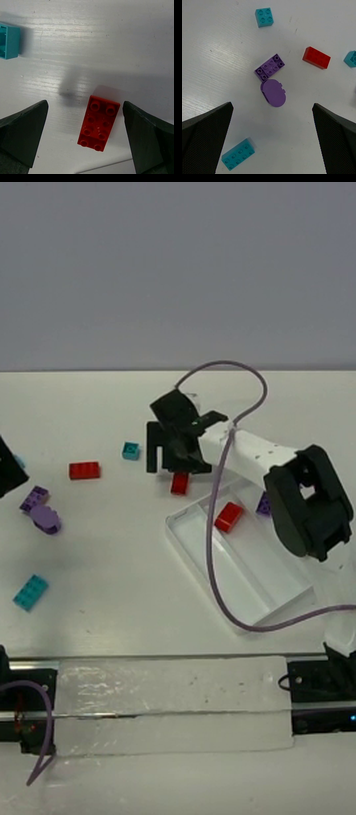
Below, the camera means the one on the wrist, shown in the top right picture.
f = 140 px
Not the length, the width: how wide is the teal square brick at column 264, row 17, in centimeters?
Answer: Close to 3.5 centimeters.
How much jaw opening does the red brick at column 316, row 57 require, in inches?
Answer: About 1.4 inches across.
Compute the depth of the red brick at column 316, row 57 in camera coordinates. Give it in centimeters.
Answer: Depth: 33.6 centimeters.
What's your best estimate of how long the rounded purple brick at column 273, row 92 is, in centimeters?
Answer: I'd put the rounded purple brick at column 273, row 92 at 6.5 centimeters.
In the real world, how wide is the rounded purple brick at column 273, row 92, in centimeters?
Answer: It's about 4.1 centimeters across.
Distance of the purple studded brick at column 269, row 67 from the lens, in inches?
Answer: It's about 12.0 inches away.
